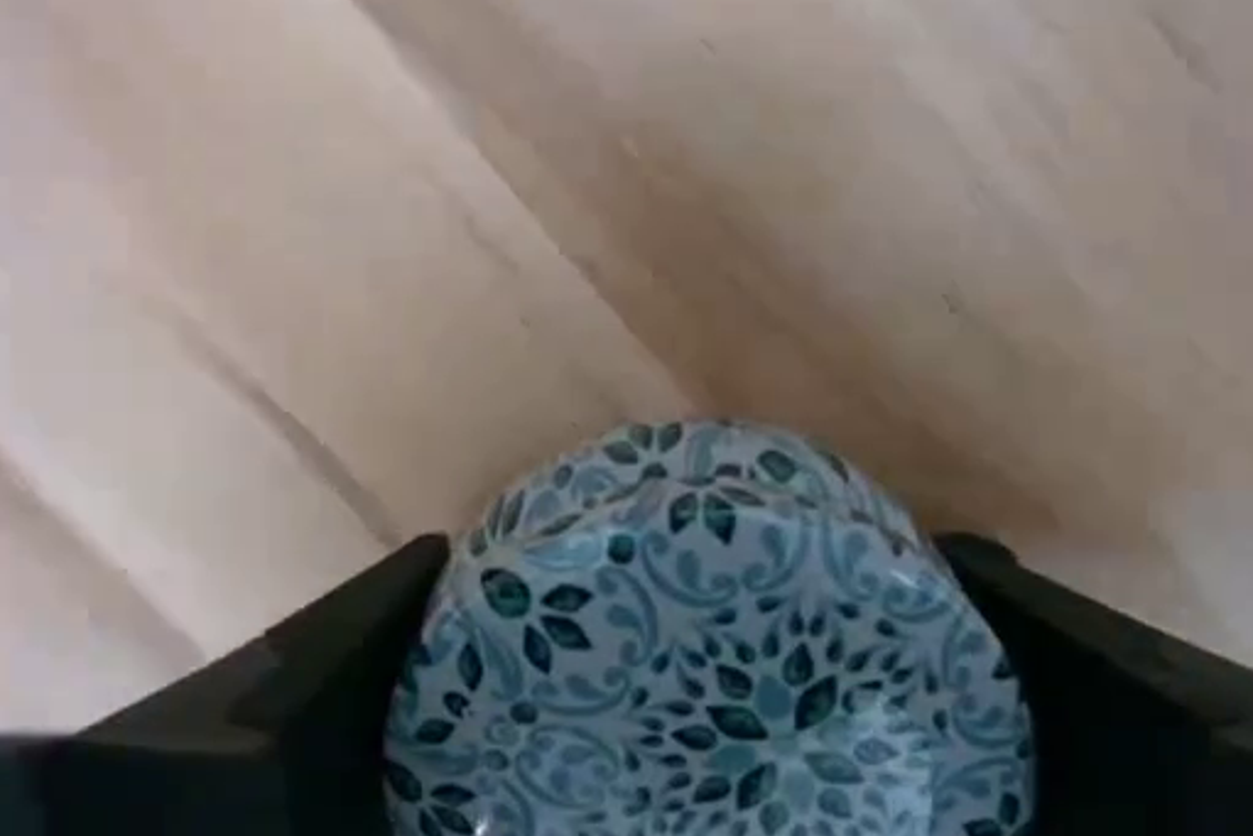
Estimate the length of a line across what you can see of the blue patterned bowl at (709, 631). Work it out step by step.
Actual size: about 5.4 cm
Edges: (418, 641), (999, 641)
Apparent size = 999 - 418 = 581 px
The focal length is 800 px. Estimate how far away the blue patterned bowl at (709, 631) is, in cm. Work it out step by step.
Distance from the camera = focal length * actual size / apparent size = 800 * 5.4 / 581 = 7.4 cm
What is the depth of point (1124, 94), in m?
0.087
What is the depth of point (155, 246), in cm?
10.8
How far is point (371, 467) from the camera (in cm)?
11.4
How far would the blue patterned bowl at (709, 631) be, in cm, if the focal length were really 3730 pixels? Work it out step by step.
Distance from the camera = focal length * actual size / apparent size = 3730 * 5.4 / 581 = 34.7 cm
